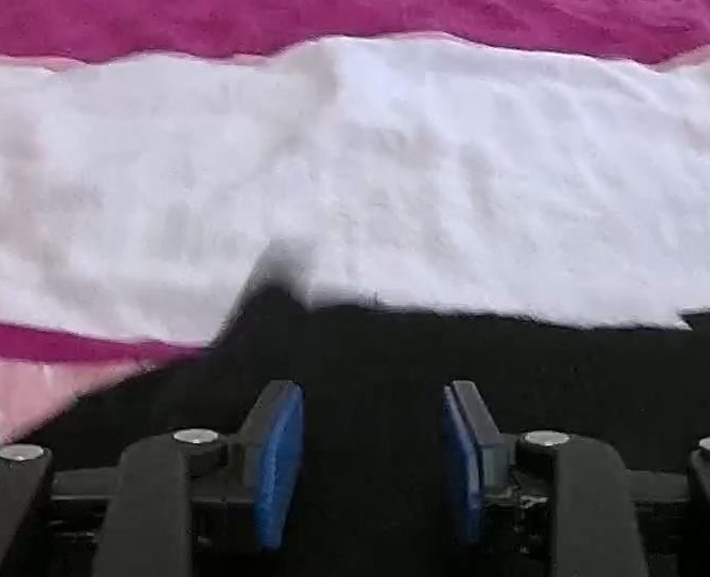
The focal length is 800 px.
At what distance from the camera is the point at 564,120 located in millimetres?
341

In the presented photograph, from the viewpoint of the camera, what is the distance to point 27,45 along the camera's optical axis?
1.336ft

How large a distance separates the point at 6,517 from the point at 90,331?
171 mm

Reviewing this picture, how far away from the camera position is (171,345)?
242 mm

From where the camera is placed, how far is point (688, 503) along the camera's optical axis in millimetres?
93

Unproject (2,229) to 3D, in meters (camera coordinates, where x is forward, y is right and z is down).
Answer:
(0.275, -0.130, -0.020)

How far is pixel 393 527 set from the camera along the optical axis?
0.17 metres

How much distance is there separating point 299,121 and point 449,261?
0.336 feet

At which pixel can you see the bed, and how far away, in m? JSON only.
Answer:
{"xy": [374, 142], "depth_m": 0.319}

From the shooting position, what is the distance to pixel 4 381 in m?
0.22

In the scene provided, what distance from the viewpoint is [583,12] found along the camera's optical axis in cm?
47.2

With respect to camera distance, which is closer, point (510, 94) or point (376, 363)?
point (376, 363)

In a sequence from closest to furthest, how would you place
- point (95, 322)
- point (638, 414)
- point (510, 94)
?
point (638, 414), point (95, 322), point (510, 94)

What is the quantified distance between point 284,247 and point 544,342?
0.316ft

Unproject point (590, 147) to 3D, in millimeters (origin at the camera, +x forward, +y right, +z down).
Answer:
(326, 100, -59)

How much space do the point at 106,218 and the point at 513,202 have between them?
0.15 m

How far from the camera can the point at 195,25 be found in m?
0.43
